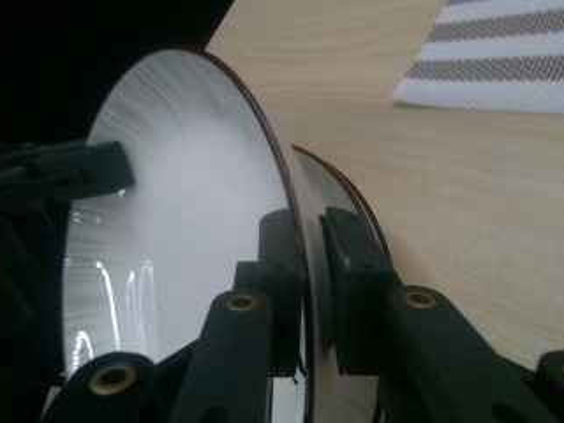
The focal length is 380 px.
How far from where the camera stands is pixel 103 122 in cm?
18.6

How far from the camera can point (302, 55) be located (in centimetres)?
26.3

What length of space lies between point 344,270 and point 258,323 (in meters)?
0.022

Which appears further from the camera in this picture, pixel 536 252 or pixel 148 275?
pixel 148 275

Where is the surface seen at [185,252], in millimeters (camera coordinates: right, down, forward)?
(-47, 20, 187)

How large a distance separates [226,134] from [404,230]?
3.30 inches

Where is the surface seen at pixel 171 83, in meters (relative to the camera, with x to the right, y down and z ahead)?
(-0.045, -0.053, 0.156)

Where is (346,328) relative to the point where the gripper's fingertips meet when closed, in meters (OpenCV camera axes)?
(0.006, 0.016, -0.039)

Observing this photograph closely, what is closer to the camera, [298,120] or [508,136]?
[508,136]

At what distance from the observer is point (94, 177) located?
18.3 centimetres

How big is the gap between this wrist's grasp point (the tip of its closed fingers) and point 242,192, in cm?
5.7

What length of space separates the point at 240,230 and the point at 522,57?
137 mm

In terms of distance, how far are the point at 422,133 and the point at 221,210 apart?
0.098m

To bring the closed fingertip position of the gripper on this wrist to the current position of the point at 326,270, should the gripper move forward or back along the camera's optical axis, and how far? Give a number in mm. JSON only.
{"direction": "back", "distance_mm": 27}

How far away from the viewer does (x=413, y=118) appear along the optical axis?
18.1 cm

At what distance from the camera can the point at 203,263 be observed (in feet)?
0.593

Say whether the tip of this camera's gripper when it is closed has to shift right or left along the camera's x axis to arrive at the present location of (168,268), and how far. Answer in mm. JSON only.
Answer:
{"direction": "left", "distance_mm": 64}

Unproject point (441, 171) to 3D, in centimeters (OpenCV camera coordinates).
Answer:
(6.6, -1.7, 16.1)

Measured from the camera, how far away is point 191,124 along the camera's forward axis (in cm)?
16.6

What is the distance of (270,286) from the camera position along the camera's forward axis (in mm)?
72

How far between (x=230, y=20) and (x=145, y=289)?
283mm

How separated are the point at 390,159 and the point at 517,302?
8.1 cm

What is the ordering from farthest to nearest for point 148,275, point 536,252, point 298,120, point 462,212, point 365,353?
point 298,120 → point 148,275 → point 462,212 → point 536,252 → point 365,353

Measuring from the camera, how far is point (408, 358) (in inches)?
2.38

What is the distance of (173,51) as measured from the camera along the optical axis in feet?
0.448

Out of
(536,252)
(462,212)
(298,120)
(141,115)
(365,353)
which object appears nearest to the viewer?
(365,353)

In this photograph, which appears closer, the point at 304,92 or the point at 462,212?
the point at 462,212
